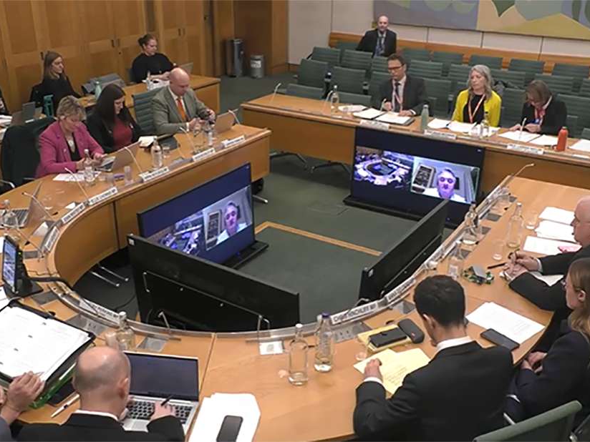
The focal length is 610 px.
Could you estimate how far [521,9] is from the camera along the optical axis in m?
9.81

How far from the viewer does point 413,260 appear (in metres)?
3.39

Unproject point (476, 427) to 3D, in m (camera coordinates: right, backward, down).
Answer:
(0.67, -2.24, 0.76)

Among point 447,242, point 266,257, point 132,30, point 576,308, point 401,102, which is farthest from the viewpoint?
point 132,30

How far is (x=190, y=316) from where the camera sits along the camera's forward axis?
3.07m

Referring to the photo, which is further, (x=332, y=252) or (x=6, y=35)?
(x=6, y=35)

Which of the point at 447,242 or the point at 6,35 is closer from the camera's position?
the point at 447,242

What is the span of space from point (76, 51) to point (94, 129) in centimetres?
403

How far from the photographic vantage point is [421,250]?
346 cm

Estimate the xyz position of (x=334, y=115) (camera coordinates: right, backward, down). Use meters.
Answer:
(0.43, -6.65, -1.16)

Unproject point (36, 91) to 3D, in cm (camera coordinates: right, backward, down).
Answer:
(-318, -740, -159)

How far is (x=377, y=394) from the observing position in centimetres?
239

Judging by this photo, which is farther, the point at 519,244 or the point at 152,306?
the point at 519,244

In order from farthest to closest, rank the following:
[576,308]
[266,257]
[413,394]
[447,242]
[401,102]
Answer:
[401,102] > [266,257] > [447,242] > [576,308] > [413,394]

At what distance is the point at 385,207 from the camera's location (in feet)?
20.5

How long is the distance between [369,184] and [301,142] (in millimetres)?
1091

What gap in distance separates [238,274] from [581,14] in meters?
8.82

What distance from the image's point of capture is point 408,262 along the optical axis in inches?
131

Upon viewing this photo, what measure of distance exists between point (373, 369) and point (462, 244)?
5.18ft

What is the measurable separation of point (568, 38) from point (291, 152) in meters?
5.47

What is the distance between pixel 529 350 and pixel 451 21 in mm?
8774

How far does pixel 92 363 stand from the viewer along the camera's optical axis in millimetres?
2100

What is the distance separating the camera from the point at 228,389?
2.53 m
